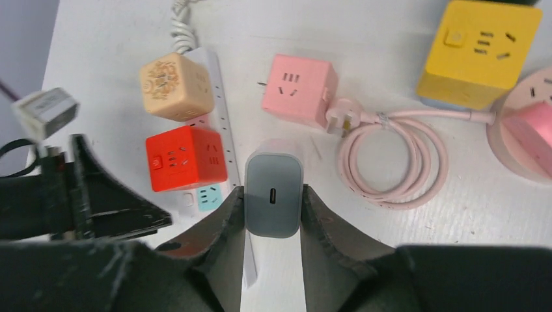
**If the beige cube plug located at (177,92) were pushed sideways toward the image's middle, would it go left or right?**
right

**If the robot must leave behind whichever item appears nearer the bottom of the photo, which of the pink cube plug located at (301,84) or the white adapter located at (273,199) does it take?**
the pink cube plug

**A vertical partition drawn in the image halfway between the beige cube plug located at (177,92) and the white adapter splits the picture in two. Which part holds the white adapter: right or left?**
right

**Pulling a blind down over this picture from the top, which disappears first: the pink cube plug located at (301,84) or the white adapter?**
the pink cube plug

